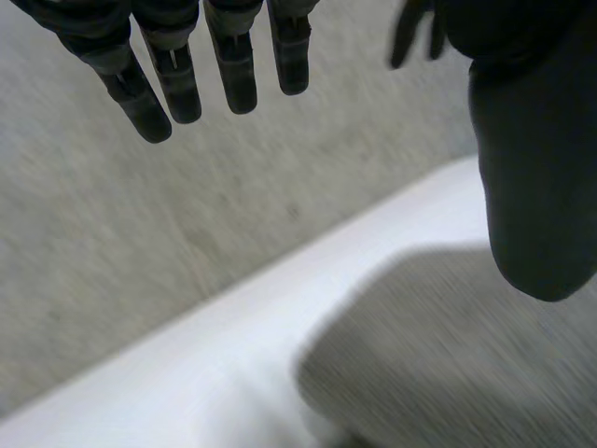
1. The spot at (64, 161) is how far from the camera? In centimeters, please.
approximately 54.0 centimeters
2. The spot at (41, 394) — depth? In centimeters, please.
approximately 53.1 centimeters
3. Depth-wise, which is further back, the spot at (248, 207) or the spot at (73, 241)?
the spot at (248, 207)
4. depth of the spot at (223, 367)
In centimeters, please.
approximately 38.5 centimeters
5. Where along the depth axis is the spot at (36, 145), counting from the camera? In centimeters, please.
approximately 52.4 centimeters
6. Please compute the straight-line distance between the spot at (73, 241) and the spot at (36, 145). In centimeters, please.
approximately 14.7 centimeters
7. What's the z-distance of the spot at (27, 200) from the camera? In centimeters, please.
approximately 52.1 centimeters
